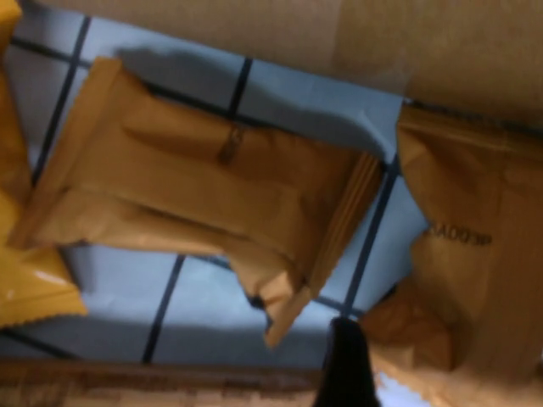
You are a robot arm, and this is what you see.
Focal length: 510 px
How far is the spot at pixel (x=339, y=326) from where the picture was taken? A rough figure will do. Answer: 4 inches
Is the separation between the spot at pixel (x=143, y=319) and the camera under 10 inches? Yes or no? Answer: yes
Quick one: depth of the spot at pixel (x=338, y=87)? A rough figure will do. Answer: 6 inches
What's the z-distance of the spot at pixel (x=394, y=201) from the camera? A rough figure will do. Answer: 6 inches
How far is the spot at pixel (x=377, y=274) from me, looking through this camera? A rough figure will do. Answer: 6 inches
